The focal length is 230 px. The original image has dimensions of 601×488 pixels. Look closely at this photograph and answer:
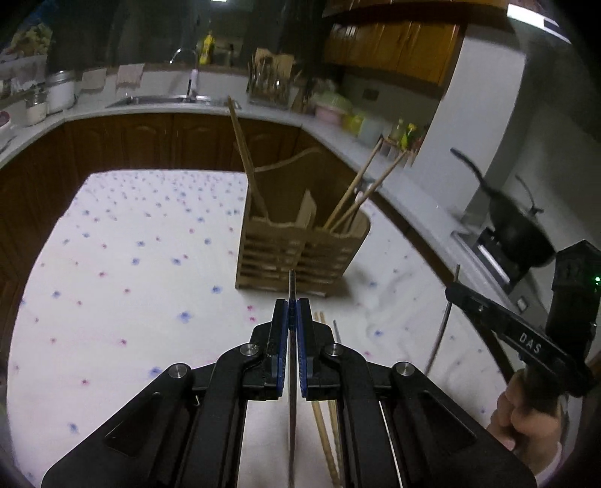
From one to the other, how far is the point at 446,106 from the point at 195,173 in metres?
0.99

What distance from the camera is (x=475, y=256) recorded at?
481mm

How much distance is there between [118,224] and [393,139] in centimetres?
133.6

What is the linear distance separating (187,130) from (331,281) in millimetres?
1143

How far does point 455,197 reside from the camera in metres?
0.71

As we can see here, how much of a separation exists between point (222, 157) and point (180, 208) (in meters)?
0.93

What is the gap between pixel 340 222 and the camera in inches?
11.54

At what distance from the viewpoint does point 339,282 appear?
371 millimetres

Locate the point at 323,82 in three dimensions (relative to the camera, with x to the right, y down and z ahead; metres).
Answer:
(0.276, -1.345, 1.542)

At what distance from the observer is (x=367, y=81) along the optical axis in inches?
54.82

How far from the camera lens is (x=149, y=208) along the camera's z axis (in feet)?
1.24

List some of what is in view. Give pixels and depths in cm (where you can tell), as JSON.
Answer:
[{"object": "black wok", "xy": [518, 232]}, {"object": "thin metal chopstick", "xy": [291, 289]}, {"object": "sink", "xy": [157, 100]}, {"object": "slatted wooden utensil holder", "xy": [300, 254], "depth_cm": 27.9}]

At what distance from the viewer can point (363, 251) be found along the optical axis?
45.6 cm

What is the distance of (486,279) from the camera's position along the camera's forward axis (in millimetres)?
432

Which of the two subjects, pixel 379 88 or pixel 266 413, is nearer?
pixel 266 413

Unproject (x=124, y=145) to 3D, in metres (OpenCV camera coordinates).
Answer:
(-0.900, -0.550, 0.936)

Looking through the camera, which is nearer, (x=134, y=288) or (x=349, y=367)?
(x=349, y=367)
